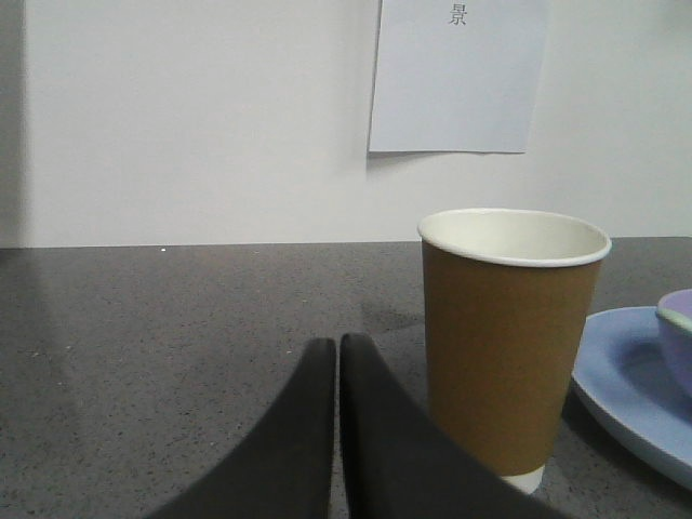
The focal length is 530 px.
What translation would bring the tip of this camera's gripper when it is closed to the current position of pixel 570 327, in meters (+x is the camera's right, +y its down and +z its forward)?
(0.103, 0.008, 0.113)

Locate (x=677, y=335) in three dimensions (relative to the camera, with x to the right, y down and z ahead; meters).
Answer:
(0.183, 0.052, 0.285)

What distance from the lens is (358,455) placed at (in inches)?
3.16

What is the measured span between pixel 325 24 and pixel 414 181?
212 millimetres

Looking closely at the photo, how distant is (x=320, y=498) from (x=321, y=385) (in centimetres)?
3.0

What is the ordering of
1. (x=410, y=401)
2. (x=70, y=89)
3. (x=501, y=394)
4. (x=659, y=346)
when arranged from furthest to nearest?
(x=70, y=89) → (x=659, y=346) → (x=501, y=394) → (x=410, y=401)

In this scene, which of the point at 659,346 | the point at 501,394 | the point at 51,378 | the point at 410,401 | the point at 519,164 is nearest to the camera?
the point at 410,401

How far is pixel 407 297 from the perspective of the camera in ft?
1.67

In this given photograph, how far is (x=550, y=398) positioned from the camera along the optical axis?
24.7 cm

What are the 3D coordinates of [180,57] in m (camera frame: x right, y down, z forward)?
(-0.171, -0.202, 0.594)

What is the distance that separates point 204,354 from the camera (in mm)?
397

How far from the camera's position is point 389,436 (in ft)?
0.25

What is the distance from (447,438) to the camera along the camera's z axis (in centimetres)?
7.7

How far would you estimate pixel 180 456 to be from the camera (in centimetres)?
29.0

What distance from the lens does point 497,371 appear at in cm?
24.1

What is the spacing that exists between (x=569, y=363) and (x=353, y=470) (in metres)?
0.19

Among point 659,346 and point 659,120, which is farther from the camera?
point 659,120

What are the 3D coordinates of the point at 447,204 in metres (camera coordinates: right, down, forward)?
(0.145, -0.043, 0.678)

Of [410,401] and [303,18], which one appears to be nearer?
[410,401]

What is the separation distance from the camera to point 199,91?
0.61 metres

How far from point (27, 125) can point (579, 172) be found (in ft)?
2.17

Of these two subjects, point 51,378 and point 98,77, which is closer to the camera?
point 51,378

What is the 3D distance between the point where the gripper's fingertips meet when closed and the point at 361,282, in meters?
0.42

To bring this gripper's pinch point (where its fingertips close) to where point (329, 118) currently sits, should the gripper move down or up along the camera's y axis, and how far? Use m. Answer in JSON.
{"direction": "up", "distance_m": 0.173}

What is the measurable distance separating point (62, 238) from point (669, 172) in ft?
2.53

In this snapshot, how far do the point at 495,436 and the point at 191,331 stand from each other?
263 mm

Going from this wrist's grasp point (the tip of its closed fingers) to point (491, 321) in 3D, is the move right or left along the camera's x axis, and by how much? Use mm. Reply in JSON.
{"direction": "right", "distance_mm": 69}
